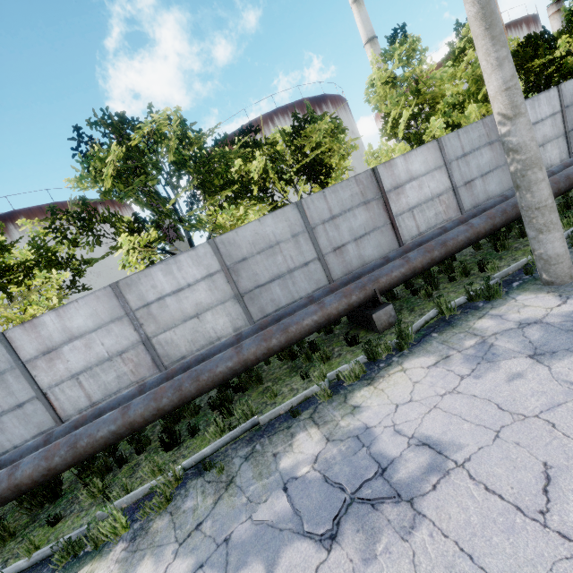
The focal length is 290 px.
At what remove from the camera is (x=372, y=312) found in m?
6.64

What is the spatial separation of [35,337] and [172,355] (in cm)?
343

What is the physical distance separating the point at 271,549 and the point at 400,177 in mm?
10326

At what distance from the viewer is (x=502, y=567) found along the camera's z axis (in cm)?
221

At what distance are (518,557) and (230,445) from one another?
4.13 metres

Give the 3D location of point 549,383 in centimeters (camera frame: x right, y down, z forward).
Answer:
(323, 119, 352)

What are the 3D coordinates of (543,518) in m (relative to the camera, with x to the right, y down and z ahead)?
(2.13, 1.92, 2.37)

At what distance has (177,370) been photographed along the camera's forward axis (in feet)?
21.5

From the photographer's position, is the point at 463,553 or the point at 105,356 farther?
the point at 105,356

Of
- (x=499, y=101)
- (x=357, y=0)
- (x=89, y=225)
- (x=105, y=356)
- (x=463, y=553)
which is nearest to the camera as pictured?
(x=463, y=553)

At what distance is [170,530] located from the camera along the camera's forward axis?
3.95 m

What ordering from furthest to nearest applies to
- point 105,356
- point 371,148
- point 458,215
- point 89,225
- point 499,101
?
1. point 371,148
2. point 458,215
3. point 89,225
4. point 105,356
5. point 499,101

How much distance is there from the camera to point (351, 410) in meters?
4.62

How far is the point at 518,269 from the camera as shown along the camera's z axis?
661 centimetres

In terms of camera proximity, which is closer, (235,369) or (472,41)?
(235,369)

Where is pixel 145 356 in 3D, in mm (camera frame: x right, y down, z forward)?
(-4045, 2016, 8219)

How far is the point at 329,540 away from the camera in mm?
2938

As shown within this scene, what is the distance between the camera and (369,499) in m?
3.12

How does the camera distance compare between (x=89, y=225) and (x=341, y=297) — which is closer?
(x=341, y=297)

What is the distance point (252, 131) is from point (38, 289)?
11039 mm

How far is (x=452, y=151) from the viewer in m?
10.4

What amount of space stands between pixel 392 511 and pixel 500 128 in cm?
615

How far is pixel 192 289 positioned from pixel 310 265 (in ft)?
12.2
